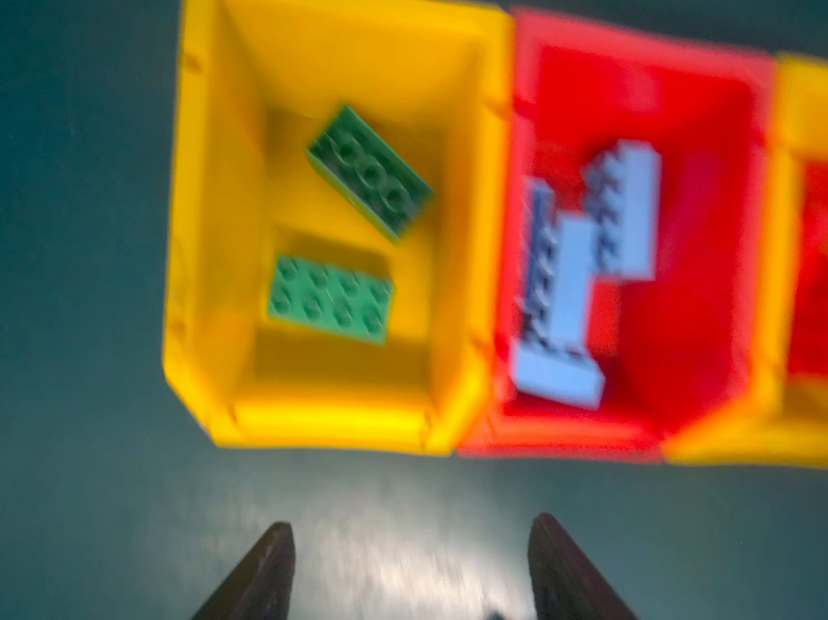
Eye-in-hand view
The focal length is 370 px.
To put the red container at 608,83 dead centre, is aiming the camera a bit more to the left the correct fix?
no

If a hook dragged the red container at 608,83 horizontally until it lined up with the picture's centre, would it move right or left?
left

